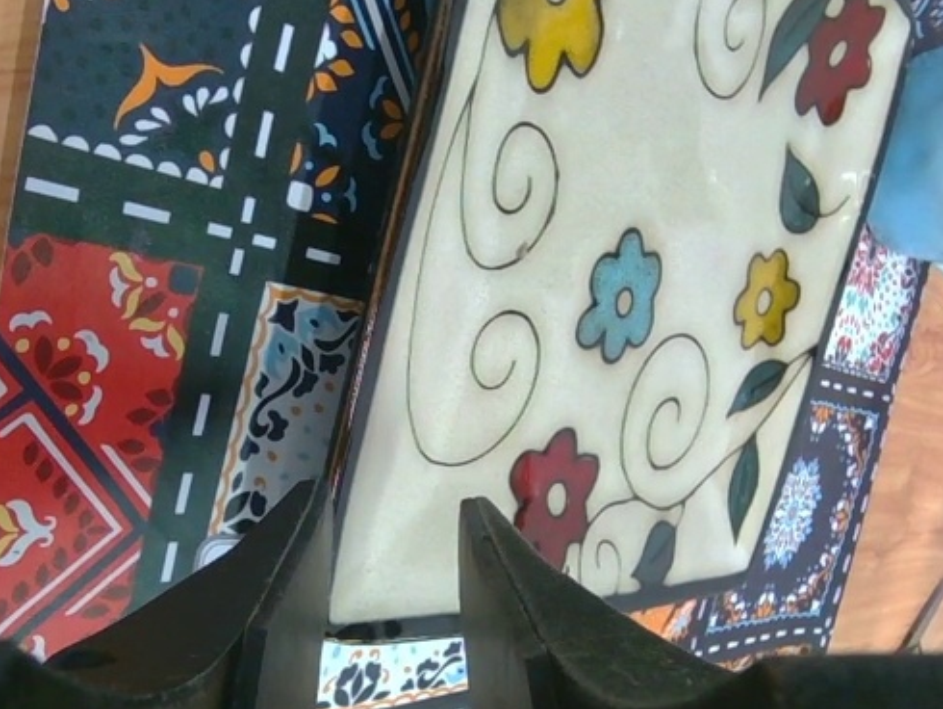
(1) Must the end effector translate rightward to align with the square flowered plate @ (x=659, y=95)? Write 1 for yes and 0 for no.
Solution: 1
(2) Must the end effector translate rightward to align with the placemat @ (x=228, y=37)? Write 1 for yes and 0 for no.
Solution: 0
(3) How far ahead of the fingertips is the square flowered plate @ (x=659, y=95), measured along the gripper's pointing direction? No need to be exact.
Solution: 118 mm
(4) What's the depth to the placemat? No need to be exact.
Solution: 146 mm
